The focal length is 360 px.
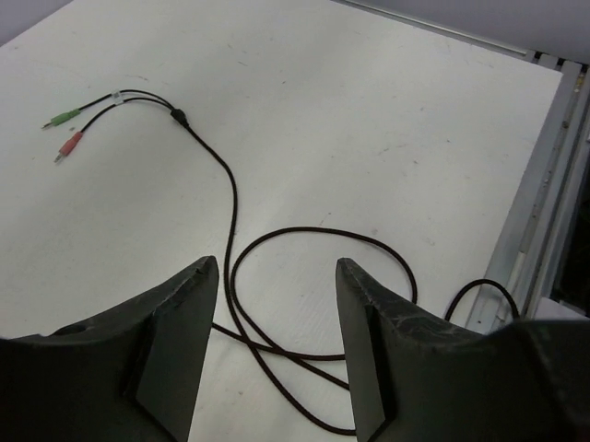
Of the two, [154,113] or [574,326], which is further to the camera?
[154,113]

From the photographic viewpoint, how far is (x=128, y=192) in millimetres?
389

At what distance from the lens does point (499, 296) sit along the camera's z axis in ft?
1.07

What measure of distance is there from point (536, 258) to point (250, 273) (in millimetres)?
278

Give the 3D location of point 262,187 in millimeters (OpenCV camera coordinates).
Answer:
(-27, -39, 386)

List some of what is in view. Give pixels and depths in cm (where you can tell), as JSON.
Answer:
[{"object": "pink plug", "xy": [70, 146], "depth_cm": 41.7}, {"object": "cord", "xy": [293, 229]}, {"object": "green plug", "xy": [64, 116], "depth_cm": 43.9}]

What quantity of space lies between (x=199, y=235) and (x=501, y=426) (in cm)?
34.0

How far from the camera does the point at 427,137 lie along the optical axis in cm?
41.1

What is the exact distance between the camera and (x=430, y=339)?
0.07m

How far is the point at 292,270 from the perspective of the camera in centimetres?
34.0

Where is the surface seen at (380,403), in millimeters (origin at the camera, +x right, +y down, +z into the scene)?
(20, 39, 78)

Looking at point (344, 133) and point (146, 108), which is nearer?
point (344, 133)

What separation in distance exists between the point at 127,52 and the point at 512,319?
0.57 m

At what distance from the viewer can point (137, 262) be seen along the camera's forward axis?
0.35m

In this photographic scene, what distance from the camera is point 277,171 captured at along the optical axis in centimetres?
39.5

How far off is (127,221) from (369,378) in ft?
1.11

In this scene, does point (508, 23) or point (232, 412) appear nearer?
point (232, 412)

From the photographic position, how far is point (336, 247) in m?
0.35
